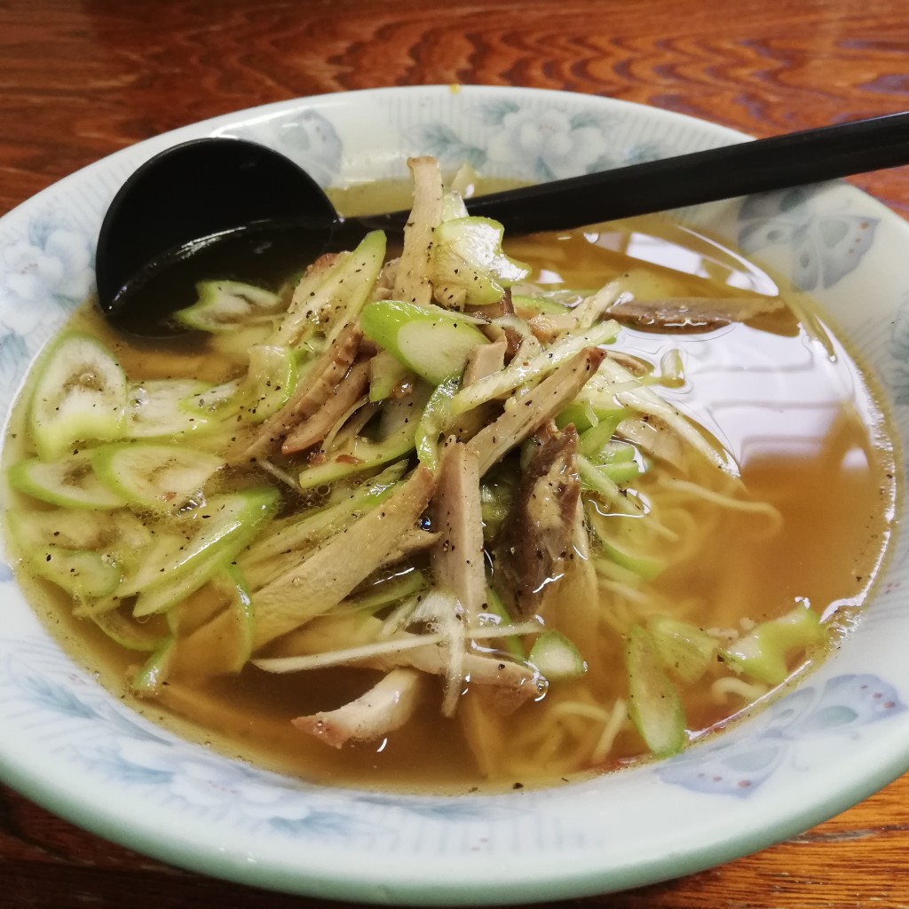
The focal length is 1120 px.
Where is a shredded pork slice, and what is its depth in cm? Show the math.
Position in the image: (539, 525)
Edge pixels: (514, 613), (570, 424)
Size in pixels = √((570 - 514)² + (613 - 424)²) = 197 px
True size ≈ 4.2 cm
Depth = focal length × true size / size in pixels = 1120 × 4.2 / 197 = 23.9 cm
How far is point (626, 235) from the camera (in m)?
0.33
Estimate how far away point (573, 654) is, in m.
0.23
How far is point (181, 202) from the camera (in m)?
0.31
